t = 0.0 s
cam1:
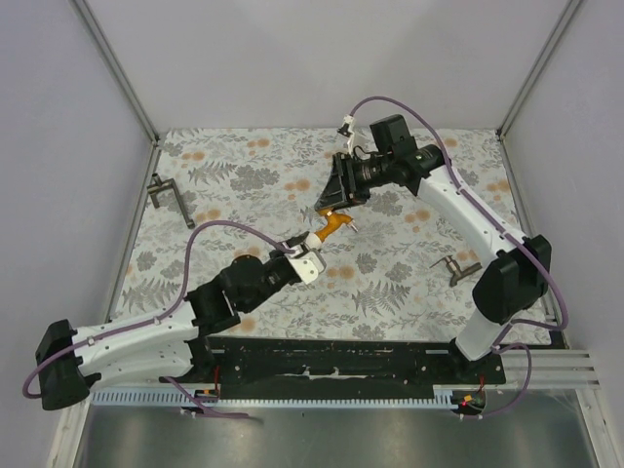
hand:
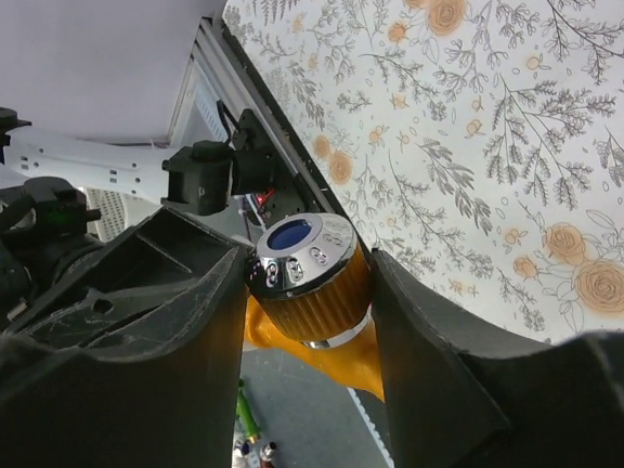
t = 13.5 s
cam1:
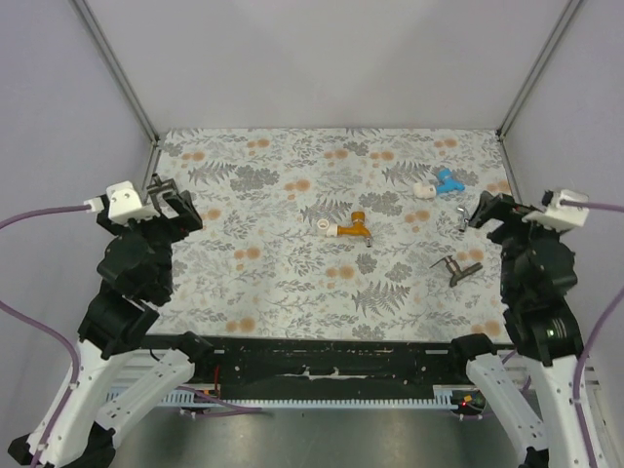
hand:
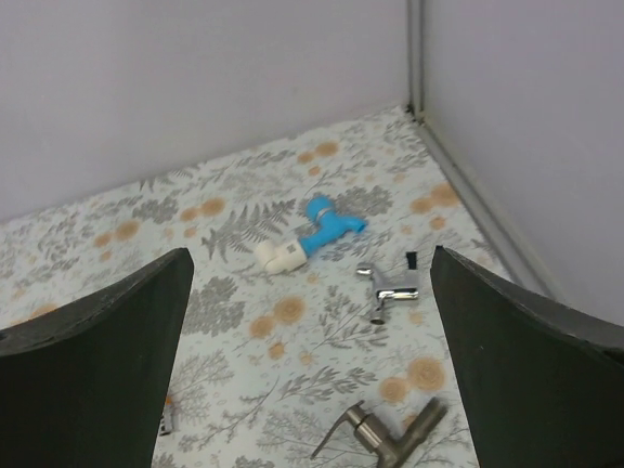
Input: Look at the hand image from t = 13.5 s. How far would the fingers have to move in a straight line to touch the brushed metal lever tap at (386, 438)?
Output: 13.2 inches
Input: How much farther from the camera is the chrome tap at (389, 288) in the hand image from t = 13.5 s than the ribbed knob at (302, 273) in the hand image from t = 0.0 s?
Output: 15.2 inches
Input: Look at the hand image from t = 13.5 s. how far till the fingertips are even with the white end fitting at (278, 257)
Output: 8.9 inches
